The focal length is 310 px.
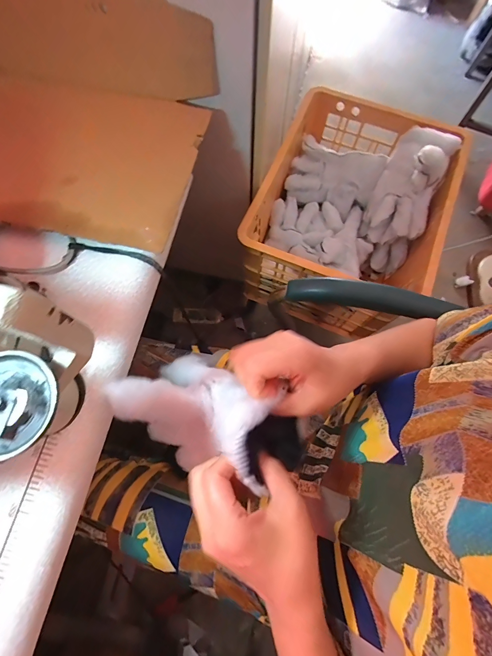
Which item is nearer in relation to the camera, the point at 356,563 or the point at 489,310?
the point at 356,563

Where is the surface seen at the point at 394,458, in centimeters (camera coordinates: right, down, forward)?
(12.7, 11.1, 26.7)

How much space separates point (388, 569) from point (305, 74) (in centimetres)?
198.6

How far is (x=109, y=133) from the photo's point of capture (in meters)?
0.401

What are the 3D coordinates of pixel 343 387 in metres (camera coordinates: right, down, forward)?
(0.082, 0.050, 0.264)

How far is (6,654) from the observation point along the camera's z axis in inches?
10.27

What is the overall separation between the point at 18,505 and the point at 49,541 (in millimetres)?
44

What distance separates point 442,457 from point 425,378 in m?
0.068

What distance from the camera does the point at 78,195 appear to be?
366 millimetres

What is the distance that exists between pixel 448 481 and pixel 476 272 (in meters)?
1.202

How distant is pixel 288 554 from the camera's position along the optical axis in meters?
0.215

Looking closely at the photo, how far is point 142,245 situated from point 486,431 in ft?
1.131

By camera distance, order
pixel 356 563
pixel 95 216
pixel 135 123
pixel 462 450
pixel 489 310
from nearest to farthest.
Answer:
pixel 462 450
pixel 356 563
pixel 489 310
pixel 95 216
pixel 135 123

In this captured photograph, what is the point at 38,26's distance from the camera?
0.405 meters

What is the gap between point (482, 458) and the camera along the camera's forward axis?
0.207 m

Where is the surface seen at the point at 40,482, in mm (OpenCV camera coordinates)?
(-193, 145, 294)

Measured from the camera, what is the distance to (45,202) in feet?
1.187

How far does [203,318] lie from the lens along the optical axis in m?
1.078

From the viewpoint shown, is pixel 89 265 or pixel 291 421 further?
pixel 89 265

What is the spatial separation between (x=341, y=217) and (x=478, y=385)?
0.640m

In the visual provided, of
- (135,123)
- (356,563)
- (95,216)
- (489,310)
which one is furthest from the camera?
(135,123)

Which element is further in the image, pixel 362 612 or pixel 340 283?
pixel 340 283

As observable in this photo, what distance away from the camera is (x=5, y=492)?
0.949 ft
